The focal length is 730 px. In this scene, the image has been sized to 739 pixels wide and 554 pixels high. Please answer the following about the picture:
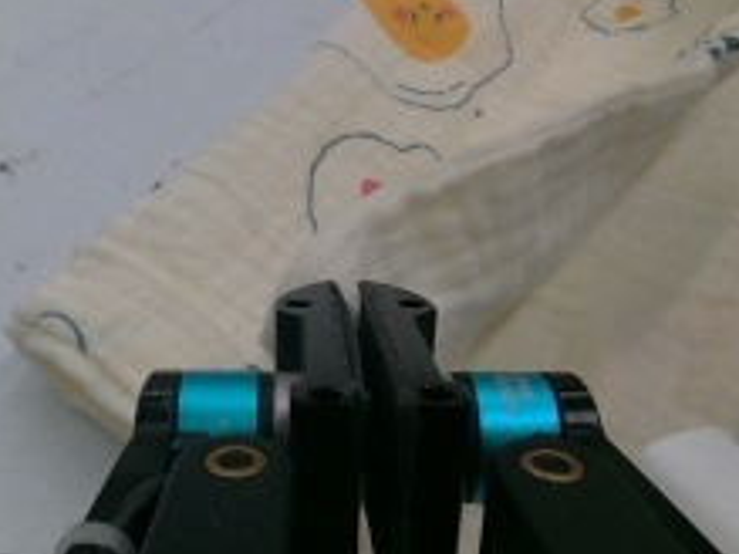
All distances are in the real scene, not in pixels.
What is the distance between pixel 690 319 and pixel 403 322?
0.352 ft

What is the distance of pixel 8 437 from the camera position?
0.487 ft

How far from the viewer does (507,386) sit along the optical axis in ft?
0.283

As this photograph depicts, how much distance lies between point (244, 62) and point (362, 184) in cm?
8.5

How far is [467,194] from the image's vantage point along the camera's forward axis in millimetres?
168

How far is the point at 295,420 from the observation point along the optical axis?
79 mm

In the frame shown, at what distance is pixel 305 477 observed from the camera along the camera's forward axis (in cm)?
7.9

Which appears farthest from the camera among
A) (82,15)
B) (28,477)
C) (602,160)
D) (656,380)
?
(82,15)

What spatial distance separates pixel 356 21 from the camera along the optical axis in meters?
0.220

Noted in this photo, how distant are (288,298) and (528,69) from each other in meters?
0.155

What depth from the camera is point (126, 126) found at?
223 mm

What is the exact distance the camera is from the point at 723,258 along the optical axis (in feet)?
0.638

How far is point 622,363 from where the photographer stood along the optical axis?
17.1 centimetres

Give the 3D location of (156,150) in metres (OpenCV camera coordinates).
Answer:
(-0.064, -0.038, 0.216)

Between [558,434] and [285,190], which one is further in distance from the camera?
[285,190]

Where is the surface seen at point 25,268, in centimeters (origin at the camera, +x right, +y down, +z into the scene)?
(-9.0, -0.2, 18.2)

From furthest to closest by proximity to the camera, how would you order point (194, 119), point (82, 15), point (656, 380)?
point (82, 15) → point (194, 119) → point (656, 380)

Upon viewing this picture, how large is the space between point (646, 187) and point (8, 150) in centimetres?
18.6

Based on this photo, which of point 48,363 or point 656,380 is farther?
point 656,380

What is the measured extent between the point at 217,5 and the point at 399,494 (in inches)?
9.36

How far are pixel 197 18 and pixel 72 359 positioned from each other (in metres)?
0.166

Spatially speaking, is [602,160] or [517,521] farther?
[602,160]

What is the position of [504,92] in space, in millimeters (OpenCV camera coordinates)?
(39, -54, 226)
